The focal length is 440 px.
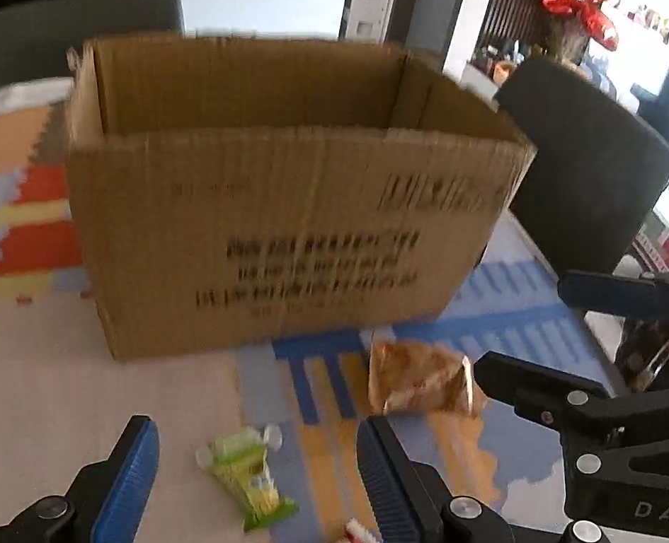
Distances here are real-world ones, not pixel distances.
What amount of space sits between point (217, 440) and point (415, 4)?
12.156 feet

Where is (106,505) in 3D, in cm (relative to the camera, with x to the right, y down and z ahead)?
(-4.3, 4.5, 6.7)

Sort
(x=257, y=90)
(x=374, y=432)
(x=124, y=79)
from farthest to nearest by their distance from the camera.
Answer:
(x=257, y=90)
(x=124, y=79)
(x=374, y=432)

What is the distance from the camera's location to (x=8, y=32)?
49.7cm

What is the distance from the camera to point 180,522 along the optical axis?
0.600 ft

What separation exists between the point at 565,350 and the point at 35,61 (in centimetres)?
82.8

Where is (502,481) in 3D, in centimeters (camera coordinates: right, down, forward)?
(11.3, 12.9, 24.0)

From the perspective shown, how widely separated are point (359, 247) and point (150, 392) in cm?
14.5

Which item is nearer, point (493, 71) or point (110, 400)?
point (110, 400)

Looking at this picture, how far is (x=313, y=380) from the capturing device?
0.858 ft

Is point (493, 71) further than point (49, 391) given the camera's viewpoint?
Yes

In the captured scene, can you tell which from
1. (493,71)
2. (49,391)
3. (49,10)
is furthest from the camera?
(493,71)

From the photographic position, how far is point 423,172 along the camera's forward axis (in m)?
0.197

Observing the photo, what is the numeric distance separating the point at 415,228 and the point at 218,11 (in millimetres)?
1257

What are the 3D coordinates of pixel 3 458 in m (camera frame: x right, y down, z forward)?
(-0.181, 0.103, 0.173)

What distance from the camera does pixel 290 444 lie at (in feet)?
0.753

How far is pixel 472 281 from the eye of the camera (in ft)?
1.185

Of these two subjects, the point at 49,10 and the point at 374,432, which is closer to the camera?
the point at 374,432

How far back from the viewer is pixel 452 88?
0.273m

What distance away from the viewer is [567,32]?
2.053 m

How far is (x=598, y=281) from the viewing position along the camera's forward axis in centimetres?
17.7

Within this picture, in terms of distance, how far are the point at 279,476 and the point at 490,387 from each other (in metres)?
0.128

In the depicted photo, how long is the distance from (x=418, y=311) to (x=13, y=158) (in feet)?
1.390
